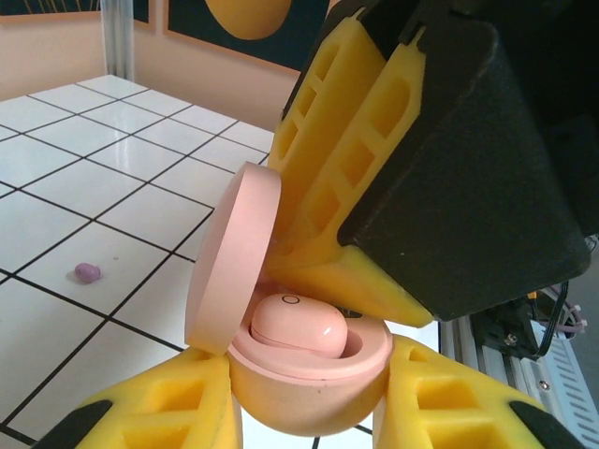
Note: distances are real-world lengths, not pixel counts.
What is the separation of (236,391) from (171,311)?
0.29 metres

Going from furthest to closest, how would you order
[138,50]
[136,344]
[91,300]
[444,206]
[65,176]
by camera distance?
1. [138,50]
2. [65,176]
3. [91,300]
4. [136,344]
5. [444,206]

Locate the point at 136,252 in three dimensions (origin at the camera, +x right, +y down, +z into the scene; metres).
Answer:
(-0.170, 0.027, 0.388)

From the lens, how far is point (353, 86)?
91 millimetres

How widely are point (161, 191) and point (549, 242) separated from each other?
474mm

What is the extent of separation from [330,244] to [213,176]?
19.51 inches

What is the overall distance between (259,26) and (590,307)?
2.311 feet

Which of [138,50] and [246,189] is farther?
[138,50]

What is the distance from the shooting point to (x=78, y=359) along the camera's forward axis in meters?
0.28

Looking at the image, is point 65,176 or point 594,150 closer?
point 594,150

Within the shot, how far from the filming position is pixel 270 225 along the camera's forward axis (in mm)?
65

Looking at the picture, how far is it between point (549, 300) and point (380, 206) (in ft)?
1.79

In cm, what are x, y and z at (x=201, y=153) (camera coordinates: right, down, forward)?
(-15.3, -11.6, 58.9)

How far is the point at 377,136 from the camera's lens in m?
0.07

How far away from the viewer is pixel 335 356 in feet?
0.25

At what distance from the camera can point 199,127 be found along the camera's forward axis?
662 mm

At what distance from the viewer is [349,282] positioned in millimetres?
74

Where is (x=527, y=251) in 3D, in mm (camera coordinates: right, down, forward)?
(44, 5, 70)

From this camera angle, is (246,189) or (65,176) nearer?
(246,189)

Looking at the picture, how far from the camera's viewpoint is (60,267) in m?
0.35

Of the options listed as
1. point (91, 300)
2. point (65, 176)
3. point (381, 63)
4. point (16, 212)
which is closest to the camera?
point (381, 63)

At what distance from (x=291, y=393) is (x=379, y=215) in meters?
0.04

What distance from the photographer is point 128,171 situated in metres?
0.50
